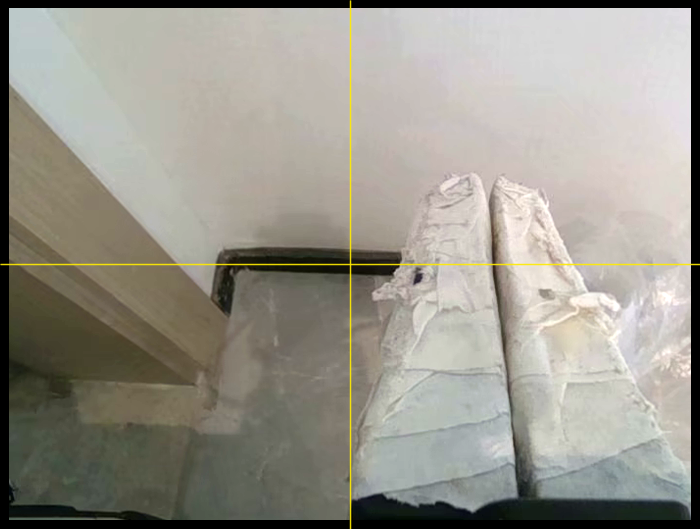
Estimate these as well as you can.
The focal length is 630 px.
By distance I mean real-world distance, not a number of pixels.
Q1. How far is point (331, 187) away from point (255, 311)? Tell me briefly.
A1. Somewhere around 228 mm.

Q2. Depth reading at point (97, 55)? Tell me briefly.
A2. Approximately 493 mm.

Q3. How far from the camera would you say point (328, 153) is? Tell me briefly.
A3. Maybe 593 mm.

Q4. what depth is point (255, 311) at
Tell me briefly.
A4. I'd estimate 810 mm.

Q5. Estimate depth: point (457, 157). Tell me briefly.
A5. It's roughly 574 mm from the lens.

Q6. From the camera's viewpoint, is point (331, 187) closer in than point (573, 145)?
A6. no

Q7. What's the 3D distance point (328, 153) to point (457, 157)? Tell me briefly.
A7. 119 mm or so.

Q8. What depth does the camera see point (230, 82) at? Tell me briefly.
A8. That's 509 mm.

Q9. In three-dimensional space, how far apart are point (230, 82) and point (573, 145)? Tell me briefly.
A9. About 291 mm.

